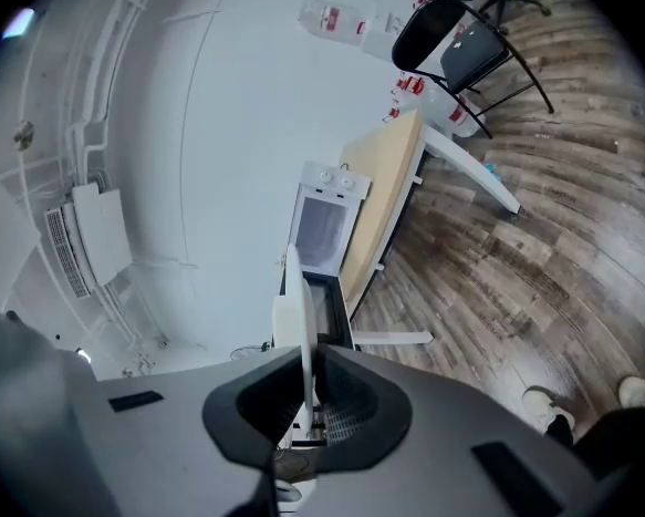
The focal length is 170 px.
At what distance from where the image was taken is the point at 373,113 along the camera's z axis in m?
1.045

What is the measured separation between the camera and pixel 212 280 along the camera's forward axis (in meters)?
1.701

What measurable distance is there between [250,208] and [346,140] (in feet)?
3.204

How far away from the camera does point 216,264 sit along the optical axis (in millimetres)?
1600

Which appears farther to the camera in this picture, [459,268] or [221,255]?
[221,255]

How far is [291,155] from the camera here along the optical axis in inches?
46.43

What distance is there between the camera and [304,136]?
111.6 centimetres

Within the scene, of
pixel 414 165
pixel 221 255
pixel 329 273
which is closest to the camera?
pixel 414 165

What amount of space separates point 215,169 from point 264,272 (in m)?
1.090

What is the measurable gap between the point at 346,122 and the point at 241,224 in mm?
1229

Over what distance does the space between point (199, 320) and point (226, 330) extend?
0.431m

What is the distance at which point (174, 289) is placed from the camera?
5.692 feet

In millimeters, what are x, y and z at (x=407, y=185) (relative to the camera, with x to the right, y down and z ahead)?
(244, -209, 432)

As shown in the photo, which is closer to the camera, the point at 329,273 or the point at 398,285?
the point at 329,273

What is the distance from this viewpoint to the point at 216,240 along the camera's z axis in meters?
1.477

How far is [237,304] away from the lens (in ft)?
6.208

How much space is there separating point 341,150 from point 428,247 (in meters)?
0.984

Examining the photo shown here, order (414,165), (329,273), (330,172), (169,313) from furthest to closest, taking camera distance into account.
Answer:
(169,313)
(329,273)
(330,172)
(414,165)

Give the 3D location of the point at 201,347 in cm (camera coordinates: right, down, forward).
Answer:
(-216.3, 159.3, 236.6)

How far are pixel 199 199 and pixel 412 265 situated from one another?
6.328 ft

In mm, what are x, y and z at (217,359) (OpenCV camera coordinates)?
(-1850, 1784, 2361)

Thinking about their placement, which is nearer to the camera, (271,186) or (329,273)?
(329,273)

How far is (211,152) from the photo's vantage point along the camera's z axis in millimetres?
1096
